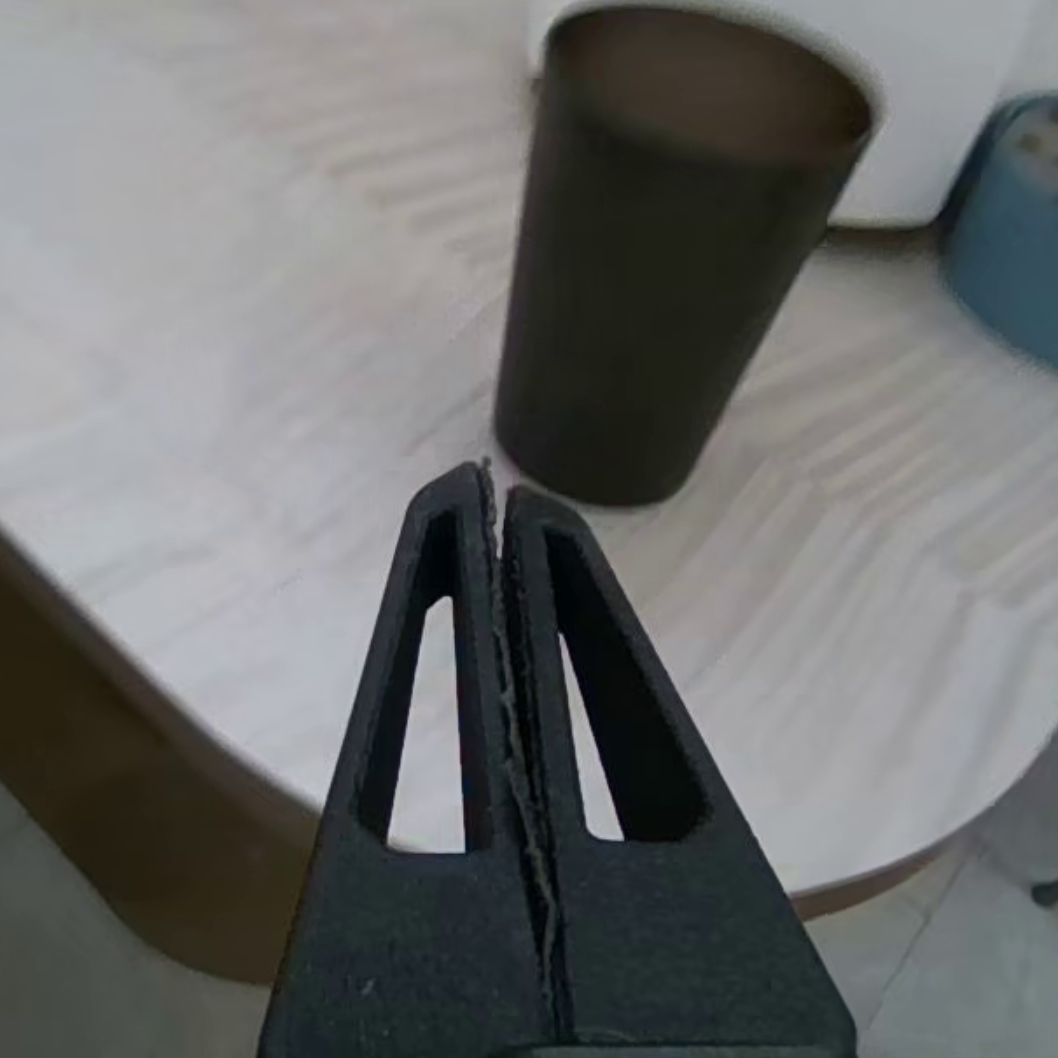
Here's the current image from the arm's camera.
How wide do my fingers need to spread to hold the dark cup? Roughly is fine.
7 cm.
How long is the dark cup in actual size? Roughly is fine.
13 cm.
Could you estimate how far the dark cup is from the camera? Roughly is fine.
28 cm.
